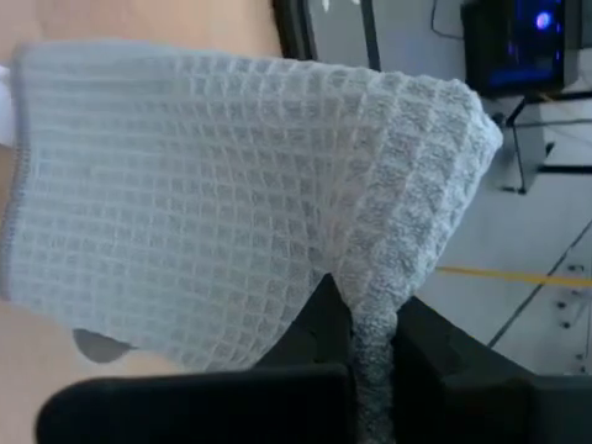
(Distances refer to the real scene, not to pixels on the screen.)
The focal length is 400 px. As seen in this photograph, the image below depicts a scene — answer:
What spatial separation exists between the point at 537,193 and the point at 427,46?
165.8cm

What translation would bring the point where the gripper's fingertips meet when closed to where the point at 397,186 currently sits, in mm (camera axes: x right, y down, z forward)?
(4, -27, -18)

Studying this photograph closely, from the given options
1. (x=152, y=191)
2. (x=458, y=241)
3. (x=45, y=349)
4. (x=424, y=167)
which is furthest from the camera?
(x=458, y=241)

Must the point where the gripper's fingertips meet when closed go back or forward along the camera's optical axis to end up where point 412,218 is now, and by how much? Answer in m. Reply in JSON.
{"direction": "back", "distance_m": 0.021}

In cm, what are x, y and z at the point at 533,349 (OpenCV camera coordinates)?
(196.3, 105.7, 310.8)

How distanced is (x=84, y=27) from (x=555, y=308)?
407.7cm

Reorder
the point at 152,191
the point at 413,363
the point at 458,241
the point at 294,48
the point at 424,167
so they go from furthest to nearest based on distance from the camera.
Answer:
the point at 458,241 > the point at 294,48 > the point at 152,191 > the point at 424,167 > the point at 413,363

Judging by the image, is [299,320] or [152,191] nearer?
[299,320]

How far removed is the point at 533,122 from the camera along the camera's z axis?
7.695 ft

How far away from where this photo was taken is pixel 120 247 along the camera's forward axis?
0.163m

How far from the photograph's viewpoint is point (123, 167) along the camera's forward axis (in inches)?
6.54

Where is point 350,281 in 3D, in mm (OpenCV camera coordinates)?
(12, 13, 88)

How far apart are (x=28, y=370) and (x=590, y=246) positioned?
14.821 ft

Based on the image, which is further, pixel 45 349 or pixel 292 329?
pixel 45 349

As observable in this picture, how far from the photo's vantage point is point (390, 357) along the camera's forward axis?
3.04 inches

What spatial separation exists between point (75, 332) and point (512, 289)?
118.77 inches

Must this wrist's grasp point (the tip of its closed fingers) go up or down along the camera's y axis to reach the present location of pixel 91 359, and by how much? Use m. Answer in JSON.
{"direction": "down", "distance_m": 0.067}

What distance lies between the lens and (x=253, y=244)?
0.438 ft

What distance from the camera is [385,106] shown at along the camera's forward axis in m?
0.098

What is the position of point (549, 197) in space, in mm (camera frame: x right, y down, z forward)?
(1993, -189, 2954)

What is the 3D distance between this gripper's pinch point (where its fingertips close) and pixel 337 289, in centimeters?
1.9

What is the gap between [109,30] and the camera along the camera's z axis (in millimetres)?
245

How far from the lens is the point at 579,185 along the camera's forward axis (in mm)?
3370

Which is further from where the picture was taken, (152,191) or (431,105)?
(152,191)

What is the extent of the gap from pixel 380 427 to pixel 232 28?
290 mm

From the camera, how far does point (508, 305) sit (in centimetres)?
269.6

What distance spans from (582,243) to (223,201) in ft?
14.450
